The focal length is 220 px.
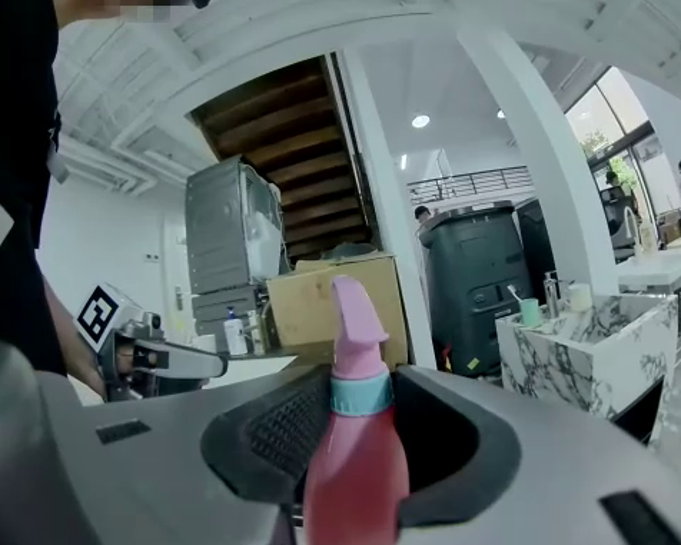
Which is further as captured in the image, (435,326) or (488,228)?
(435,326)

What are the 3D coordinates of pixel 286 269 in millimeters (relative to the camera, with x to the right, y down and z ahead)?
(-390, -18, 1565)

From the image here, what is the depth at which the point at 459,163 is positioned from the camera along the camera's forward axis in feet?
17.341

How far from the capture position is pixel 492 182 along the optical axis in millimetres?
5088

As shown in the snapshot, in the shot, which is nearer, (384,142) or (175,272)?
(384,142)

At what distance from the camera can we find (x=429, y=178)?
5.684 meters

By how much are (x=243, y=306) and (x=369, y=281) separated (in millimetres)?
801

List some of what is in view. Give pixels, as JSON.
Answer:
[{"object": "pink spray bottle", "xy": [354, 488]}]

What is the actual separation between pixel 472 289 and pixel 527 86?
3.803 ft

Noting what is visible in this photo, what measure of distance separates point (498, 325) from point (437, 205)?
538.8 centimetres

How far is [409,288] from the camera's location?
96.8cm

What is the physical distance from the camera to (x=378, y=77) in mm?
3552

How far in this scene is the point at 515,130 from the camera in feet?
2.734

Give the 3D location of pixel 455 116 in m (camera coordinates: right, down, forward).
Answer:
(3.216, -4.452, 4.725)

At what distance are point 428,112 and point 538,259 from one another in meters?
5.613

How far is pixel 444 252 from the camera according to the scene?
1078mm

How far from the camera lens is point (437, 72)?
10.744 feet

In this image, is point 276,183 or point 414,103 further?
point 414,103
